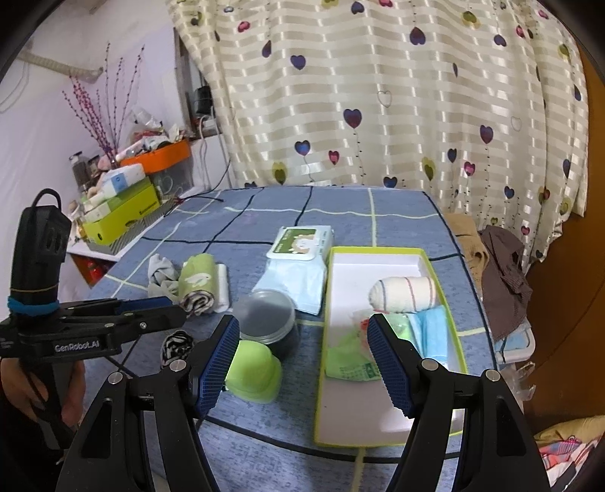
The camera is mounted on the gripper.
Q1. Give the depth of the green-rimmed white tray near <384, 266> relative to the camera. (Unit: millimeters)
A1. Depth: 365 millimeters.

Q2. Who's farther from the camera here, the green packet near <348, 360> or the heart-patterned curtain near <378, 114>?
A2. It would be the heart-patterned curtain.

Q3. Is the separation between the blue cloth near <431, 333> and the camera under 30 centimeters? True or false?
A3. true

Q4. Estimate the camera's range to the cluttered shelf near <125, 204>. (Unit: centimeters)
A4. It's 58 centimeters away.

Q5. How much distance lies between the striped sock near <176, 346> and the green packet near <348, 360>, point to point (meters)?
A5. ~0.21 meters

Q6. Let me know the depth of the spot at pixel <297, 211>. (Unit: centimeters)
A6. Close to 56 centimeters.

